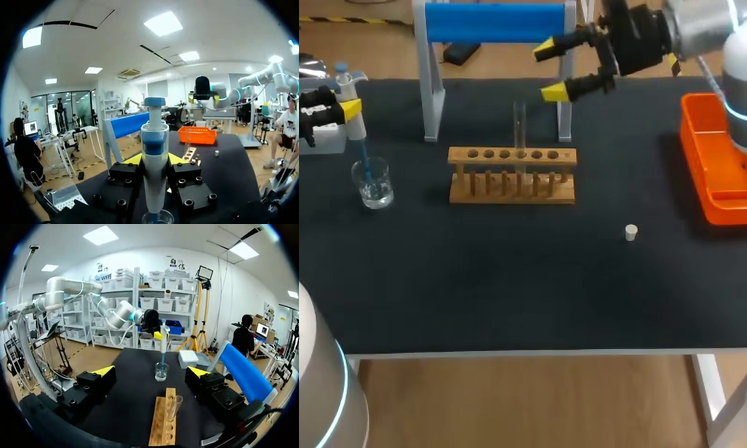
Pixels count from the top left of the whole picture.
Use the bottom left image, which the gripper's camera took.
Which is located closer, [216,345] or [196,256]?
[196,256]

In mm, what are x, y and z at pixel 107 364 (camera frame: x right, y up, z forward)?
(-846, -597, 1685)

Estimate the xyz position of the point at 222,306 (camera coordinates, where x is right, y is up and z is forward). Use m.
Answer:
(1.846, 0.685, 2.031)

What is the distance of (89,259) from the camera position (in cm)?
202.6

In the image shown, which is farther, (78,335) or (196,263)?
(78,335)

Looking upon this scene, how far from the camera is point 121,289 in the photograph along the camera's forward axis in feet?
5.76

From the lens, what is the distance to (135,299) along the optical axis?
1780mm

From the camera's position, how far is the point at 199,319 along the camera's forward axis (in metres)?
2.19

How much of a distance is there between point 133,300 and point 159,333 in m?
1.56

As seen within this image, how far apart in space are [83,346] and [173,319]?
250.6cm

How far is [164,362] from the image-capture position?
0.63m

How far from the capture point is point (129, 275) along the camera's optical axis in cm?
176.5

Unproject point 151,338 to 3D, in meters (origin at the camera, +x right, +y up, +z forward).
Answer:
(-0.009, -0.110, 2.142)

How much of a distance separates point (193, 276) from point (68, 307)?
138.56 inches

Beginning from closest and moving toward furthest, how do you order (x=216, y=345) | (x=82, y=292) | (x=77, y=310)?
1. (x=82, y=292)
2. (x=77, y=310)
3. (x=216, y=345)

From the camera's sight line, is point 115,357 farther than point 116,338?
No

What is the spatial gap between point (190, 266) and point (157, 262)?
31.57 inches

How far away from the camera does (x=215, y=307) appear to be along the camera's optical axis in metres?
2.06

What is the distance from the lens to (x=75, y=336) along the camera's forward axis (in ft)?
7.74

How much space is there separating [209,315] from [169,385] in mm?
2301

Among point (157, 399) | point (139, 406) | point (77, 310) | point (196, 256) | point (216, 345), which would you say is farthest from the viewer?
point (216, 345)

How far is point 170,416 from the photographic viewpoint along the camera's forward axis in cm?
18.3

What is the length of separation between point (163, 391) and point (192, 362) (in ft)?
0.85
